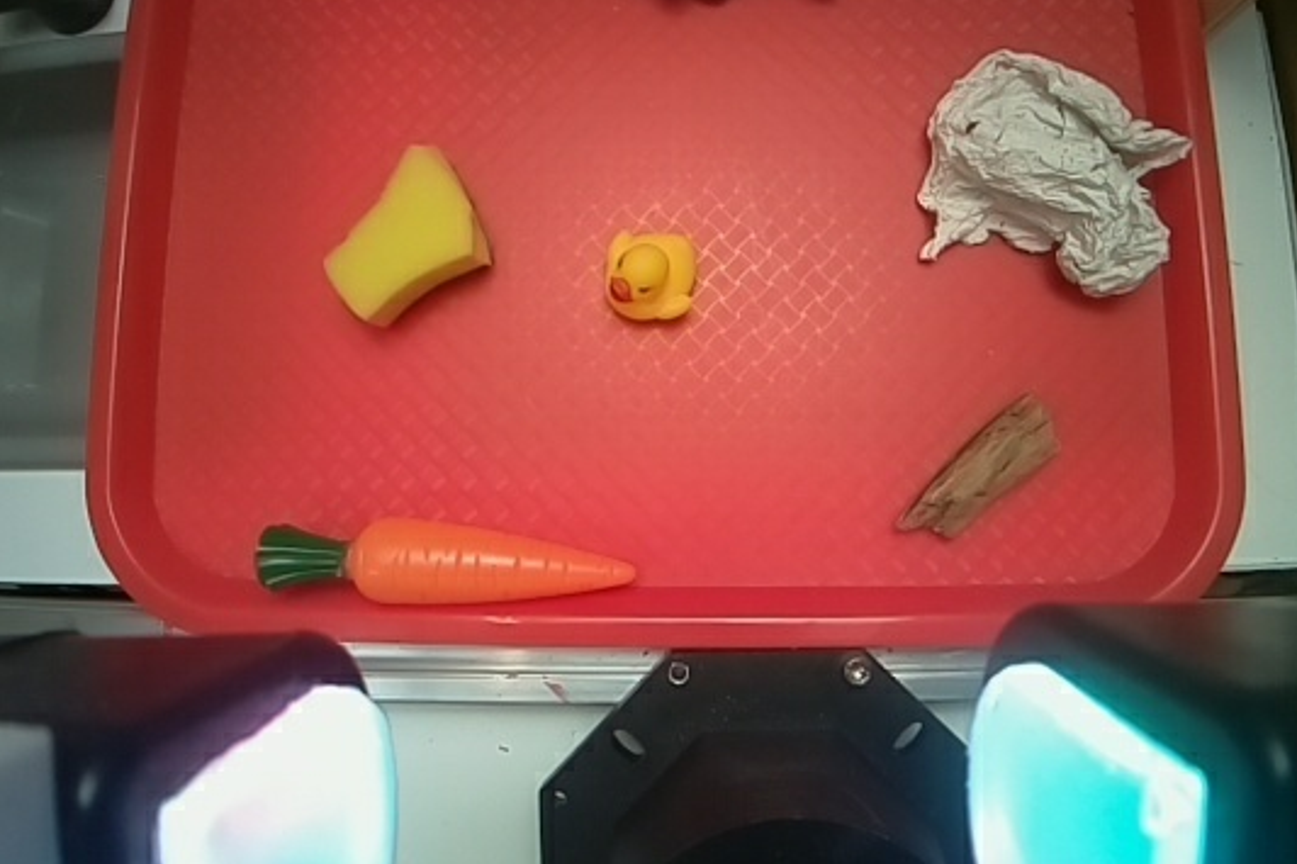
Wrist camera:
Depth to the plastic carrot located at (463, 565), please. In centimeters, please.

about 27.0 cm

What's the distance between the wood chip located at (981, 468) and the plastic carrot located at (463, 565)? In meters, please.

about 0.184 m

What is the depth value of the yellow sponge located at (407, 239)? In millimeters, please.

about 280 mm

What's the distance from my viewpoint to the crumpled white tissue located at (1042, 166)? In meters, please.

about 0.270 m

